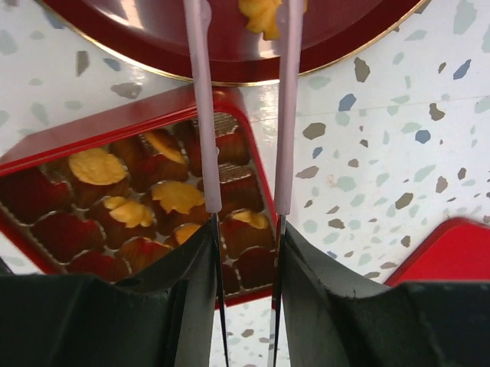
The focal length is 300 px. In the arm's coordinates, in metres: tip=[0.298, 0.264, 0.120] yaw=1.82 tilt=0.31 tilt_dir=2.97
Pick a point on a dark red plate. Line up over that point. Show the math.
Dark red plate: at (140, 30)
Where the gripper would land: (236, 158)
Offset right in the image ≈ -0.056 m
Offset up in the image ≈ 0.075 m
Image right, in the arm's axes = (cos(yaw), sin(yaw)) = (cos(1.82), sin(1.82)) = (-0.247, 0.969)
Image up, in the arm's axes = (-sin(yaw), cos(yaw)) = (-0.969, -0.247)
Move = offset right · image right + offset up · image up = -0.056 · (-0.247, 0.969) + 0.075 · (-0.969, -0.247) = (-0.059, -0.073) m
New position = tip + move = (0.298, 0.264) + (-0.059, -0.073) = (0.239, 0.191) m
Length of the move = √((-0.059)² + (-0.073)²) = 0.094 m
Already lined up (within 0.02 m)? 0.094 ≥ 0.02, so no
